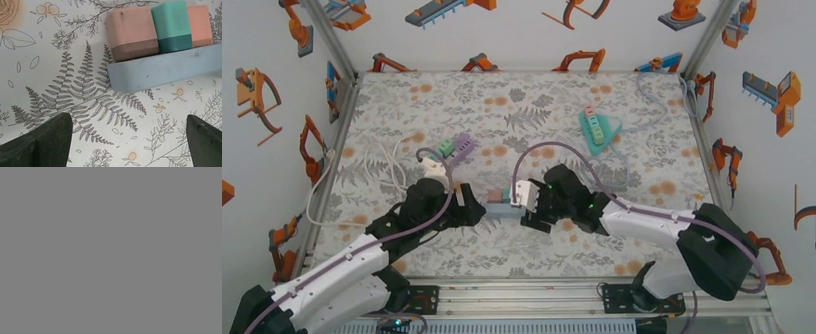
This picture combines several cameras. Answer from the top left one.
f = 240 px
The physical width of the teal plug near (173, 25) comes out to 3.1 cm.
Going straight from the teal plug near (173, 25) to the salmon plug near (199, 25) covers 4.5 cm.
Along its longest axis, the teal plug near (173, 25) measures 4.4 cm.
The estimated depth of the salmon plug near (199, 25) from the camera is 24.1 cm.
